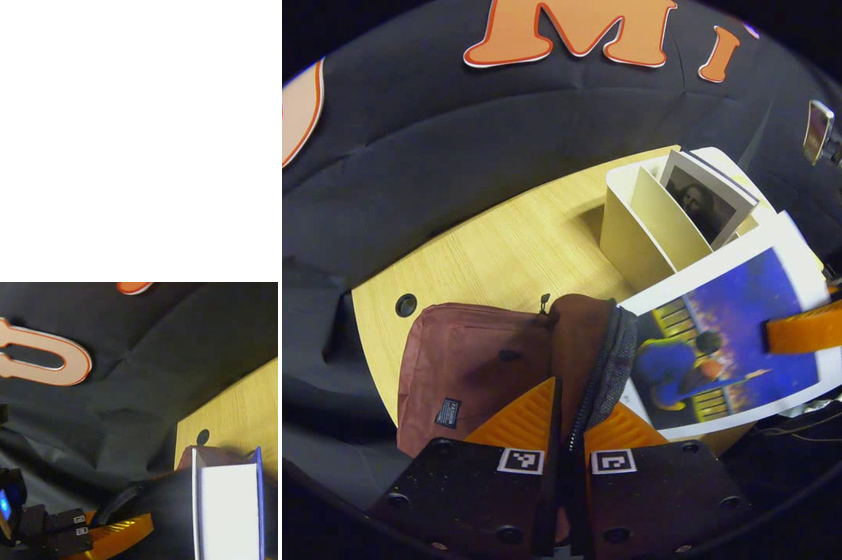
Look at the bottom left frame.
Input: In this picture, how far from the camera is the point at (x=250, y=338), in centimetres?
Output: 44.0 cm
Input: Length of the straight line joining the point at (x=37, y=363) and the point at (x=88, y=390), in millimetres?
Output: 194 mm
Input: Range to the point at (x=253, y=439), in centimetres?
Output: 47.9 cm
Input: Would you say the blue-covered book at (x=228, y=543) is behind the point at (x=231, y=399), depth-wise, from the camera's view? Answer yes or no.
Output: no
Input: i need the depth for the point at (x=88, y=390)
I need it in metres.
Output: 0.684 m
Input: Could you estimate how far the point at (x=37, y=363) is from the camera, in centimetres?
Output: 55.3 cm
